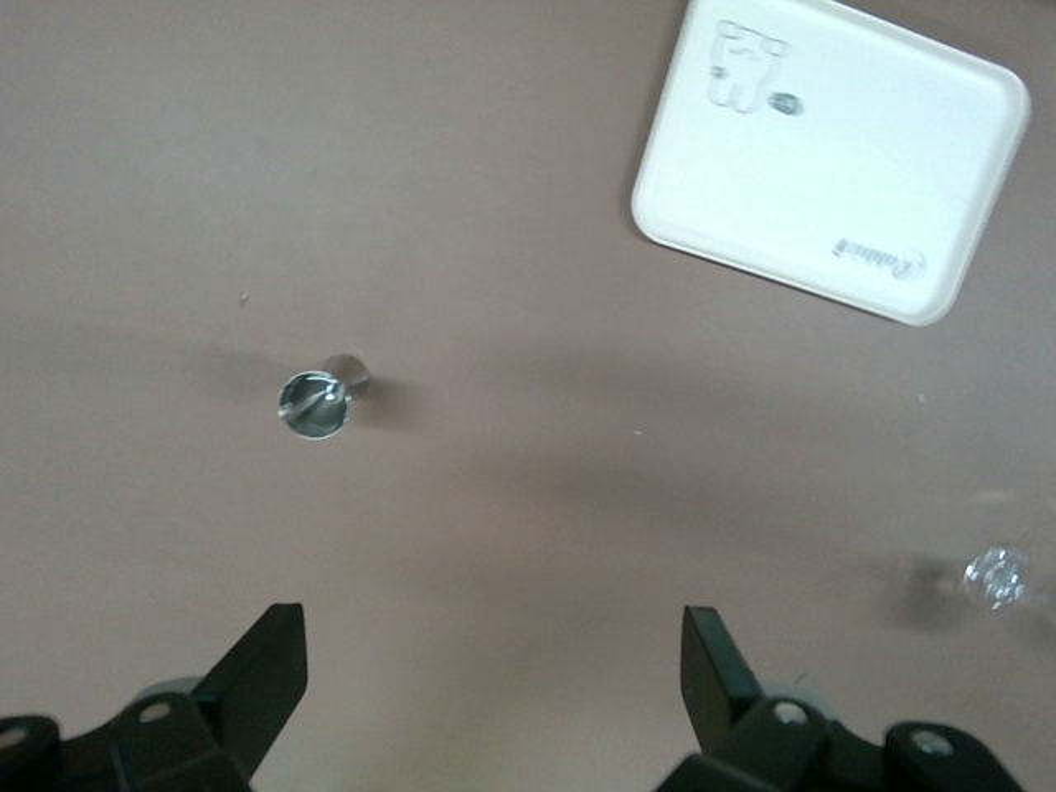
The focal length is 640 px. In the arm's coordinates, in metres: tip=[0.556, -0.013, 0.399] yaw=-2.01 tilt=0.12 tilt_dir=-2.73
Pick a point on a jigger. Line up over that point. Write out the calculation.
Jigger: pixel (314, 403)
Spot straight below the gripper: (479, 398)
Offset right in the picture ~ -0.114 m
Offset up in the picture ~ 0.018 m
Picture right, in the arm's axes = (cos(yaw), sin(yaw)) = (cos(-2.01), sin(-2.01)) = (-0.425, -0.905)
Picture up, in the arm's axes = (-sin(yaw), cos(yaw)) = (0.905, -0.425)
Move = offset right * picture right + offset up * picture up = -0.114 * (-0.425, -0.905) + 0.018 * (0.905, -0.425) = (0.065, 0.096) m
Target = tip + move = (0.556, -0.013) + (0.065, 0.096) = (0.621, 0.083) m
Distance to move = sqrt(0.065**2 + 0.096**2) = 0.116 m
Already lined up (within 0.02 m)? 0.116 >= 0.02, so no
